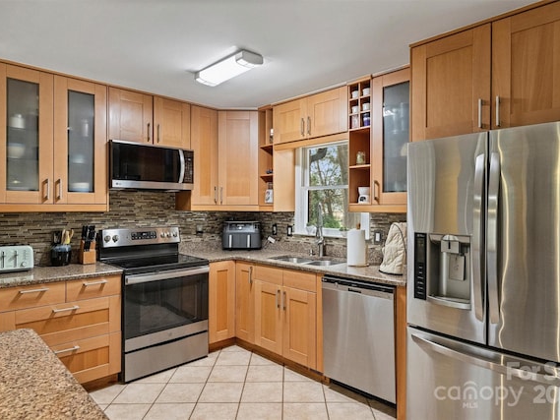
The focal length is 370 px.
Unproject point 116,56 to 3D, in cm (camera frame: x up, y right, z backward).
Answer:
(102, -108, -252)

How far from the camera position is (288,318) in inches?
119

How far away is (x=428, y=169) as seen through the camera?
6.60ft

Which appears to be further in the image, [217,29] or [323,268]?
[323,268]

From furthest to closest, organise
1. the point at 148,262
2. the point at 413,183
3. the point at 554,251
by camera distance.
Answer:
the point at 148,262 > the point at 413,183 > the point at 554,251

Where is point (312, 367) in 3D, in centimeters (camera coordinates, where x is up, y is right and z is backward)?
(-119, 25, -282)

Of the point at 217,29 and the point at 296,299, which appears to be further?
the point at 296,299

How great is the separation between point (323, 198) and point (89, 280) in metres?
2.10

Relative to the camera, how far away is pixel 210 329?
3353 millimetres

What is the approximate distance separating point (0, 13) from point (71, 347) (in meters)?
2.05

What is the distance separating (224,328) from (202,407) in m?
0.98

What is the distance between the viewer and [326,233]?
3.54 metres

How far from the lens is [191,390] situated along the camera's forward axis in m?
2.72

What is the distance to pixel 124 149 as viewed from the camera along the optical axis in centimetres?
313

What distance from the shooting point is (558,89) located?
1717 millimetres

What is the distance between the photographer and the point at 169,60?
8.40ft

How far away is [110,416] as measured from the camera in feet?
7.98

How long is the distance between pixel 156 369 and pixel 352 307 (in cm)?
164

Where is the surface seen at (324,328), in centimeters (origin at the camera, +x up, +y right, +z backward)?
(-86, 32, -272)

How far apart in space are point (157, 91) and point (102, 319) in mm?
1904

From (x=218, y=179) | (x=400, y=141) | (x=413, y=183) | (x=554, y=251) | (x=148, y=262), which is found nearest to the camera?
(x=554, y=251)

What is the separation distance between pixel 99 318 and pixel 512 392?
259 centimetres

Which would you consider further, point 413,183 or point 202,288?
point 202,288
